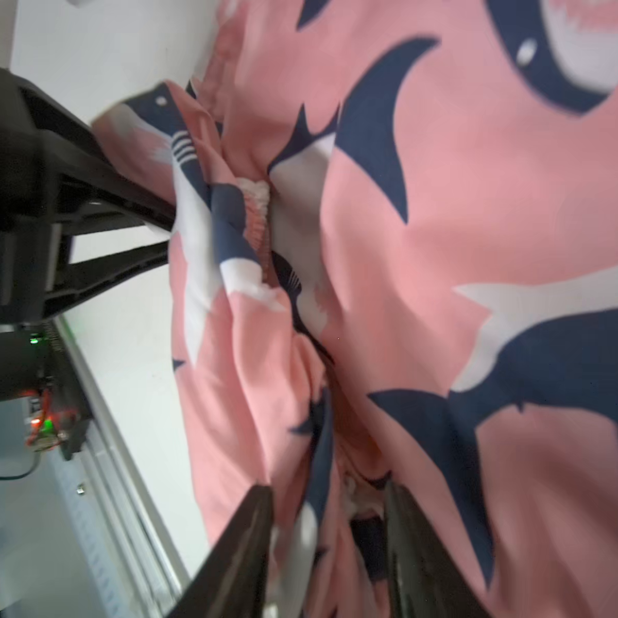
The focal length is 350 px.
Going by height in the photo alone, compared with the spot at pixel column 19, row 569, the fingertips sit higher.
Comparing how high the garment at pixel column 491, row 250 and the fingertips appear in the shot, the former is higher.
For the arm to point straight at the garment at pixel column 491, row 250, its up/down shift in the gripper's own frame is 2.2 inches up.
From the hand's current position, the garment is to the right.
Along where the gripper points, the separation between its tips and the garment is 1.4 inches.
